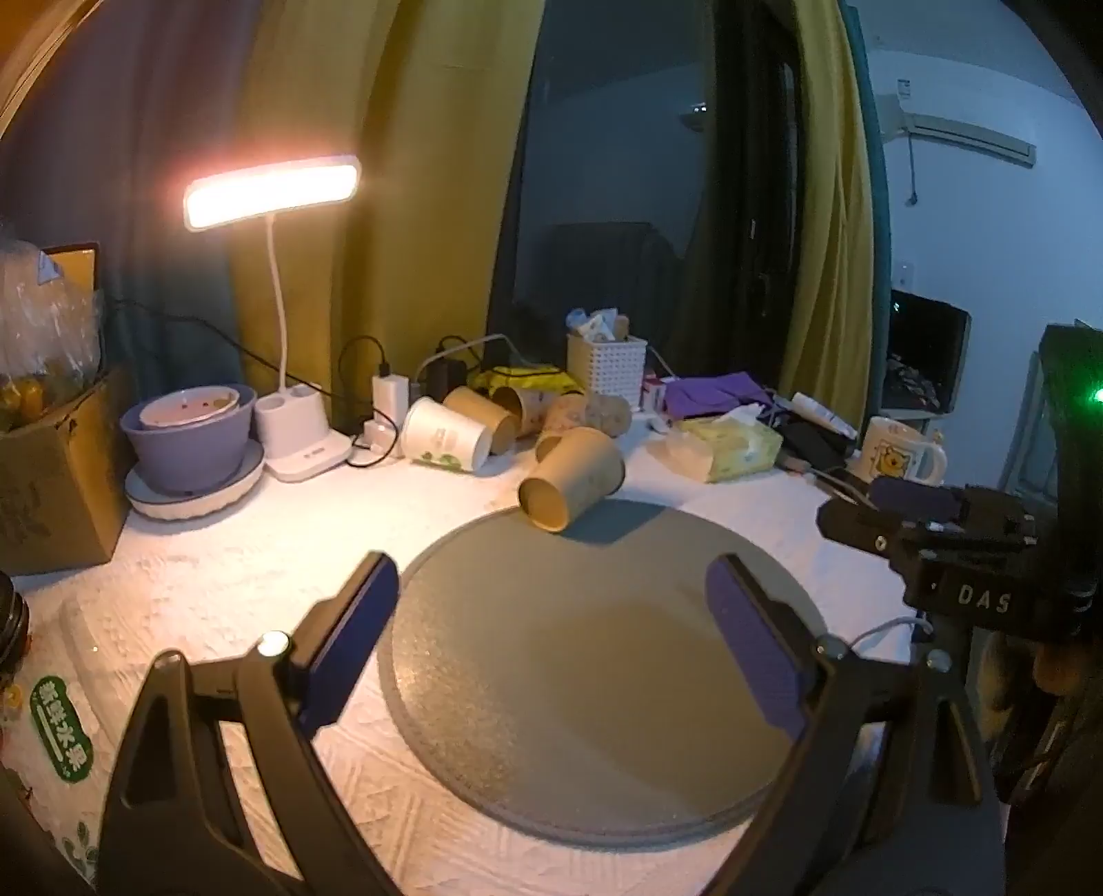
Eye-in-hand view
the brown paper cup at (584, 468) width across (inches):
2.3
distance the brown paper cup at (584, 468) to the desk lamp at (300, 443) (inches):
12.6
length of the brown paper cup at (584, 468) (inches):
3.9
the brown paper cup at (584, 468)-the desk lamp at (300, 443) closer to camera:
brown paper cup
